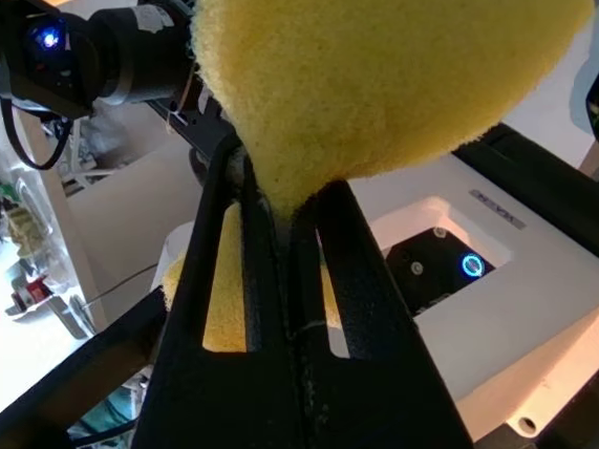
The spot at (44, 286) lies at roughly 70.4 in from the camera.
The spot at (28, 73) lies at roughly 20.3 in from the camera.
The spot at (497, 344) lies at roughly 13.9 in from the camera.
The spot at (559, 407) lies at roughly 18.5 in from the camera.
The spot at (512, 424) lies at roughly 19.3 in from the camera.
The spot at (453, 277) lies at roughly 20.4 in from the camera.
